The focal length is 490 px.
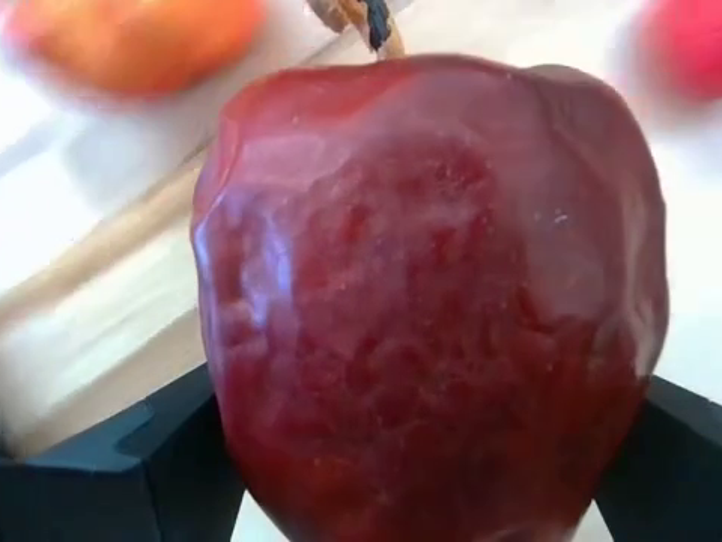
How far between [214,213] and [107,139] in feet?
0.43

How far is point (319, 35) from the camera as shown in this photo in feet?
0.55

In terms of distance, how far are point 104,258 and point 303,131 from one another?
5.30 inches

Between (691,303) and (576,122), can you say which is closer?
(576,122)

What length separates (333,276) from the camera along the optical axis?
2.31 inches

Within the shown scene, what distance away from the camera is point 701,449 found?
0.207 ft

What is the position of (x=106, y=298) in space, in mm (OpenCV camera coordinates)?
(-88, 10, 168)

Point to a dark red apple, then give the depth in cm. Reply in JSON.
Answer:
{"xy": [430, 286], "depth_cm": 5.7}

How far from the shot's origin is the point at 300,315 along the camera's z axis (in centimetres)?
6.0

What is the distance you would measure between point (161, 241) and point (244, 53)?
0.07 metres

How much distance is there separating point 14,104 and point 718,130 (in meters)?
0.24

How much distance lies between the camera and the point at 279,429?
6.4 cm

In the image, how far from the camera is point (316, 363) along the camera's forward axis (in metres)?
0.06

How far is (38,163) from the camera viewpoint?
17.1 centimetres

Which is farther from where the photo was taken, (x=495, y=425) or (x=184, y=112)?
(x=184, y=112)

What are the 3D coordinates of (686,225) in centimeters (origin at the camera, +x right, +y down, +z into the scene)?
(10.6, -1.5, 15.7)

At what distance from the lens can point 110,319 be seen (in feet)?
0.55
